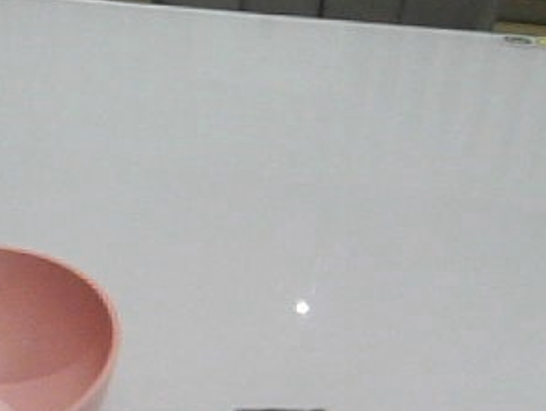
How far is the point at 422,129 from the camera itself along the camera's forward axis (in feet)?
2.270

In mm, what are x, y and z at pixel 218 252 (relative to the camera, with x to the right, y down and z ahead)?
(-31, 27, 516)

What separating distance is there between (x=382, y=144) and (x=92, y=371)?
1.168ft

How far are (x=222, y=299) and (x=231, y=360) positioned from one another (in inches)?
1.98

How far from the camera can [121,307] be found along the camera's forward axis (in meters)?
0.461

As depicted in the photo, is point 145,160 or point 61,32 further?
point 61,32

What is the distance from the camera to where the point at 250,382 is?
0.421 m

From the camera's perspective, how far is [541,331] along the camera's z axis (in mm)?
482

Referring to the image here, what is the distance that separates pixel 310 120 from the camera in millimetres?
688

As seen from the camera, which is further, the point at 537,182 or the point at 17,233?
the point at 537,182

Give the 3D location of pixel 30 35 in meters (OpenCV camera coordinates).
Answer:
(-0.215, -0.151, 0.792)

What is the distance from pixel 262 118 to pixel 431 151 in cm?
12.6

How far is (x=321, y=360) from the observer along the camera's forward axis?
0.442m

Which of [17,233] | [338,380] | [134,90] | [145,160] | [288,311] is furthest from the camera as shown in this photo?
[134,90]

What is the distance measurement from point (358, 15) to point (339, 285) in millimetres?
845

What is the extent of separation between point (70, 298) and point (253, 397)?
9.7cm

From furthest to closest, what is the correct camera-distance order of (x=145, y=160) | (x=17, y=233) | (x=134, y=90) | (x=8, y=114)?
(x=134, y=90) → (x=8, y=114) → (x=145, y=160) → (x=17, y=233)

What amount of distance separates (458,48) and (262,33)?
0.180m

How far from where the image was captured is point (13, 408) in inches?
14.43

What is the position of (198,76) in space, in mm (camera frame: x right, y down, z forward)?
(-61, -107, 745)

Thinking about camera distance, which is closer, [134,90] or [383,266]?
[383,266]

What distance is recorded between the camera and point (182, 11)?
2.917 ft

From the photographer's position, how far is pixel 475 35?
2.923 ft
